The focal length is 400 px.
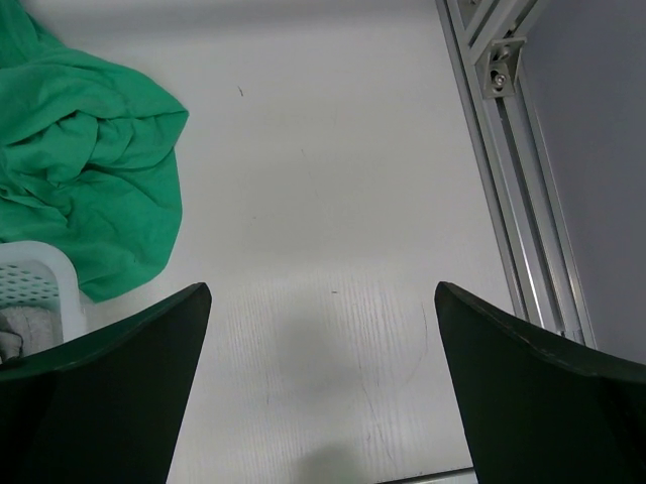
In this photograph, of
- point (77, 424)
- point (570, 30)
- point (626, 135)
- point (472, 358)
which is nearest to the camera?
point (77, 424)

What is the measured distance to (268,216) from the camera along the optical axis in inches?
15.94

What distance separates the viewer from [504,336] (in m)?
0.094

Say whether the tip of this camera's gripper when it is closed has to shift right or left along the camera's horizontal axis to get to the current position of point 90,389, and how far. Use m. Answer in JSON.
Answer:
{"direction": "left", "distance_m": 0.045}

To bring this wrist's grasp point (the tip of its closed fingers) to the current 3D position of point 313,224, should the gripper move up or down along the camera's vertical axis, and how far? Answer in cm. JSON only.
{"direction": "up", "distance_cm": 4.1}

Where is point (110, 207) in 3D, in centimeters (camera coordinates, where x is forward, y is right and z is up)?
(39.1, -21.4, 4.0)

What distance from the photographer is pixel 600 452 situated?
6.4cm

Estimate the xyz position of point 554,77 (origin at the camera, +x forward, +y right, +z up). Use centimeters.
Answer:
(40.0, 23.6, 17.5)

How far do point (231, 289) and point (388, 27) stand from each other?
344mm

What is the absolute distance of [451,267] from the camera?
400 millimetres

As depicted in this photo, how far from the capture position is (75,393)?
72 millimetres

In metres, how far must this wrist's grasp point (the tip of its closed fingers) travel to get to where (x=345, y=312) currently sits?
0.245

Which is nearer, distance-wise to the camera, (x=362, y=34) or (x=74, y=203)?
(x=74, y=203)

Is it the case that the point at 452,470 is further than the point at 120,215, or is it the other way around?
the point at 120,215

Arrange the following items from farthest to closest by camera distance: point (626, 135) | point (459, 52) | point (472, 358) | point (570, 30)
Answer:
point (459, 52)
point (570, 30)
point (626, 135)
point (472, 358)

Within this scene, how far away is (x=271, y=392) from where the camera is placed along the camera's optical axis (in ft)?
1.224

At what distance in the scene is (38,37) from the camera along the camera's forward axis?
0.408 m

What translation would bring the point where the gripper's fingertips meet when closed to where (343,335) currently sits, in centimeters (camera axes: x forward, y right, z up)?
(23.5, 2.0, -6.8)

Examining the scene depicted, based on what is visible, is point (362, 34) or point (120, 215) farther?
point (362, 34)

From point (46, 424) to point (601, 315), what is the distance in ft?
1.520

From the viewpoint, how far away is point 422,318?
0.390 m

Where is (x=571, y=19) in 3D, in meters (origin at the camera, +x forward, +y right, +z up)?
(0.372, 0.236, 0.218)

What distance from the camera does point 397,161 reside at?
42.0cm

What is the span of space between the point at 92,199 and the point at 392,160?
12.17 inches

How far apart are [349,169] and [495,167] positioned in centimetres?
14.6

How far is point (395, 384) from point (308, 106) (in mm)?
303

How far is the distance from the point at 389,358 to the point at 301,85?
305mm
